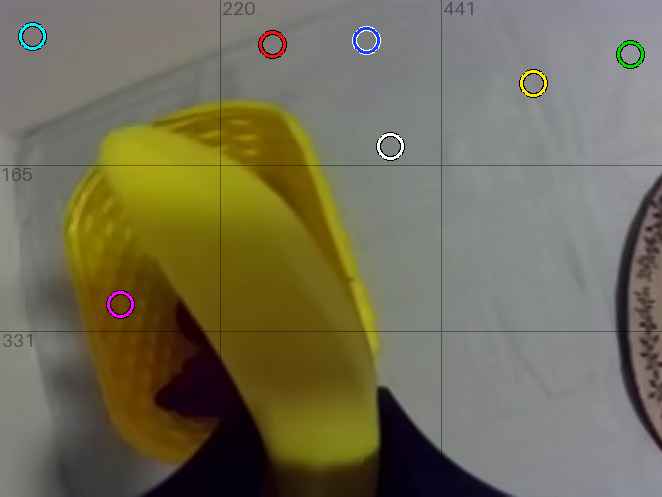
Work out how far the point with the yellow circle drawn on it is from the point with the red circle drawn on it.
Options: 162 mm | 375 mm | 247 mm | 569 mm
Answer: 247 mm
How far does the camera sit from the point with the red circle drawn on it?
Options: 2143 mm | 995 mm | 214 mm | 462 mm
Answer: 462 mm
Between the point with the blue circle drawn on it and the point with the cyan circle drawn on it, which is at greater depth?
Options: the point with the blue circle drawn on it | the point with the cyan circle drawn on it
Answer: the point with the blue circle drawn on it
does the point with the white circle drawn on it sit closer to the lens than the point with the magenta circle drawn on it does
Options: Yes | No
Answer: No
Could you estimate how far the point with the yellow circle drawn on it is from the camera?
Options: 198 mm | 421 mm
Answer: 421 mm
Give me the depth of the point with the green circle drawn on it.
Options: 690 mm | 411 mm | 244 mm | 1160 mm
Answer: 411 mm
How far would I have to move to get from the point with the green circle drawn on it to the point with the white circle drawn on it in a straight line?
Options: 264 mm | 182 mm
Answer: 264 mm
